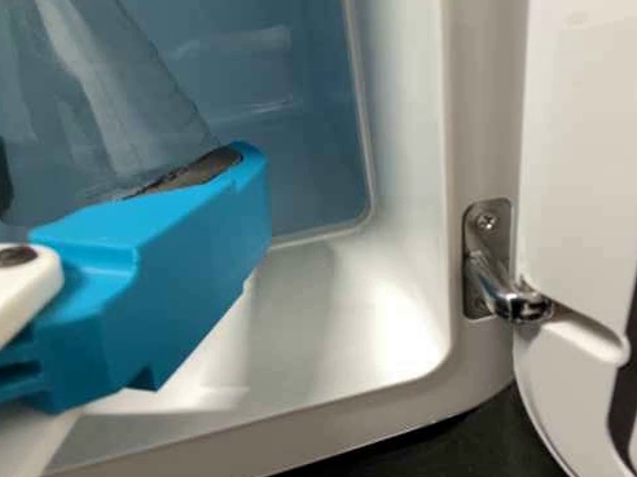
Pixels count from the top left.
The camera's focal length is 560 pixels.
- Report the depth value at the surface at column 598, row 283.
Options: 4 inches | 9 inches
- 4 inches
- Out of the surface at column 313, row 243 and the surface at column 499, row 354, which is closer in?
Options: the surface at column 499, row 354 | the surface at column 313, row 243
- the surface at column 499, row 354
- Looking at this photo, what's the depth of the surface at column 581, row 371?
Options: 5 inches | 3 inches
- 5 inches
